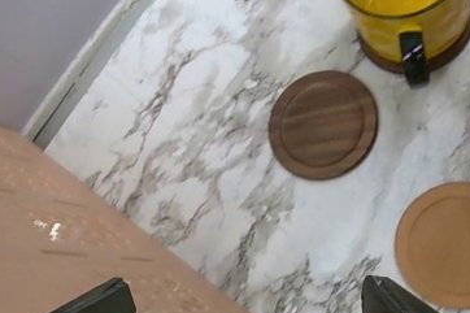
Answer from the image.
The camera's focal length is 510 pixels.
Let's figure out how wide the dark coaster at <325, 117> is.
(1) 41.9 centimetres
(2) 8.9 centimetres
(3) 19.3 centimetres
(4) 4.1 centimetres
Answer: 2
